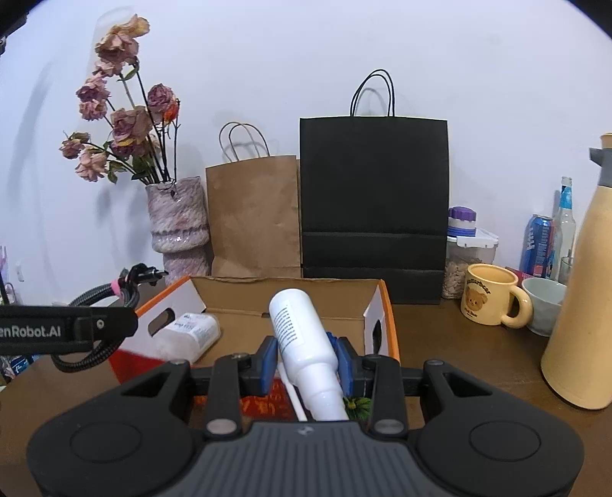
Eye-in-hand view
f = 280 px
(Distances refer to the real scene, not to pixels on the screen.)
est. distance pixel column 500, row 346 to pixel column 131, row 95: 988 mm
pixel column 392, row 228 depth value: 462 mm
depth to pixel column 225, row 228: 578 mm
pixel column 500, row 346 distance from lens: 343 mm
